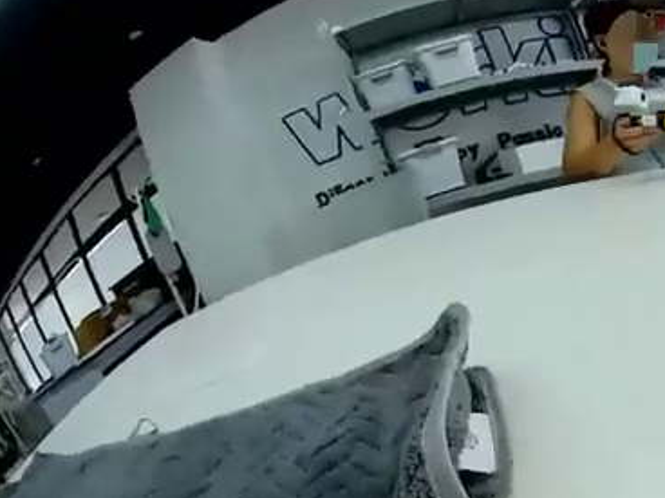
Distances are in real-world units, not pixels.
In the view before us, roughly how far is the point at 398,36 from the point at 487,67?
691 mm

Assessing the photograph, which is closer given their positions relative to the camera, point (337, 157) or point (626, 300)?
point (626, 300)

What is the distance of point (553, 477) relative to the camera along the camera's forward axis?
11.3cm

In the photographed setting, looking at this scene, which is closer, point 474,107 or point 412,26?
point 412,26

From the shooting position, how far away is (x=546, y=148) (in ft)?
6.095

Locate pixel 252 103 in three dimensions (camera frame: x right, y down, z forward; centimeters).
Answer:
(-67.4, -116.0, 281.6)

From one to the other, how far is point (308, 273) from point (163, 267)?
2120mm

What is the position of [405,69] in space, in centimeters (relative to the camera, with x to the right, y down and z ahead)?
(36.2, -111.5, 211.4)

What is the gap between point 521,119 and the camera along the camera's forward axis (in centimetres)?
256.5

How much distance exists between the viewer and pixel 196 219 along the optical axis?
9.780 feet

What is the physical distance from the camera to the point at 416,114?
270.5 centimetres

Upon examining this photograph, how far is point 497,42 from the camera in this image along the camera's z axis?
8.208ft

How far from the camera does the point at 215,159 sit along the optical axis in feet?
9.541

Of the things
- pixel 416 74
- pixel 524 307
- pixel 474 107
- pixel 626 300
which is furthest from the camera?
pixel 474 107

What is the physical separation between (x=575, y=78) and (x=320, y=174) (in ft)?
7.017

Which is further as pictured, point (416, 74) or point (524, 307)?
point (416, 74)

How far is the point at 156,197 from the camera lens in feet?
9.491

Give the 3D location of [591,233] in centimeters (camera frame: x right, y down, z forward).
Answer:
(29.7, -3.4, 37.4)

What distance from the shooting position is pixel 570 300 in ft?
0.808

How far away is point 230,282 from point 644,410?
3.043 m

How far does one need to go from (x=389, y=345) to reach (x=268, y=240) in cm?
269.0

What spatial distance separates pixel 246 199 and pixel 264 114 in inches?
26.47

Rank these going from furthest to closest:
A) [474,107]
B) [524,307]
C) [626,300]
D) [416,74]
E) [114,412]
[474,107], [416,74], [114,412], [524,307], [626,300]
